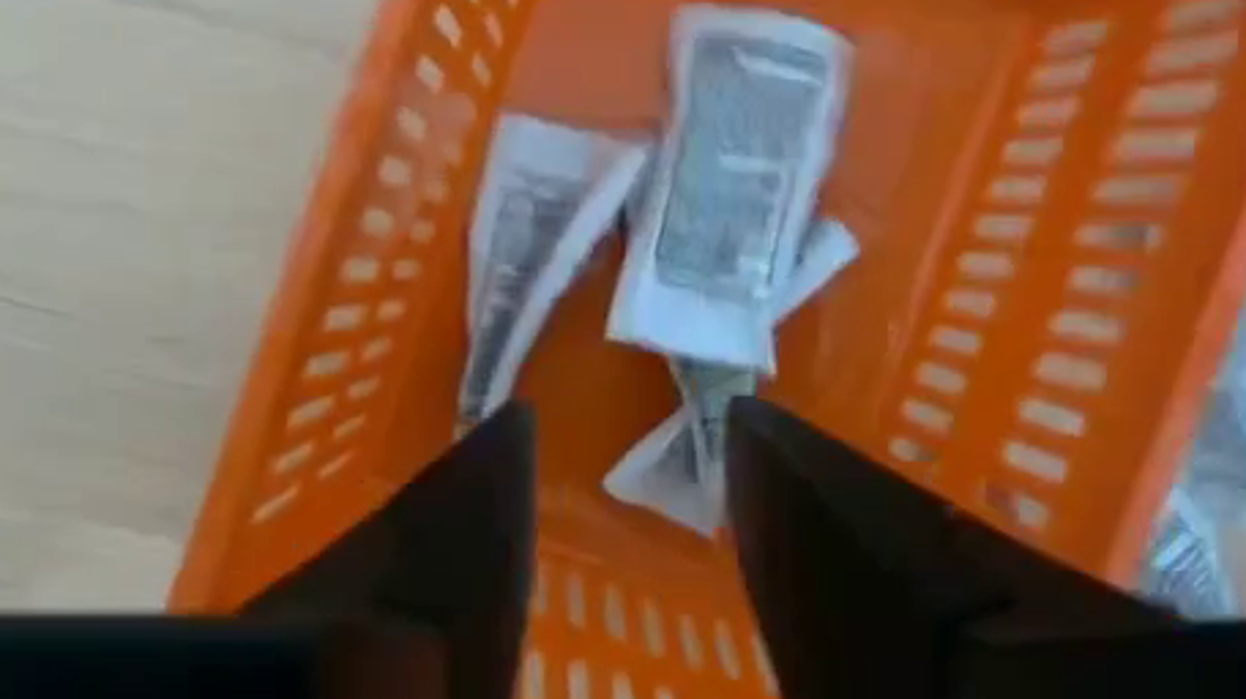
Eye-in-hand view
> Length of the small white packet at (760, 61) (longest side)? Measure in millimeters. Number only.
59
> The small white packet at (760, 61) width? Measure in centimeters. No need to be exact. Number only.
3
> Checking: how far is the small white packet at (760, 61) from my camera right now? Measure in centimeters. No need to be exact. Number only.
15
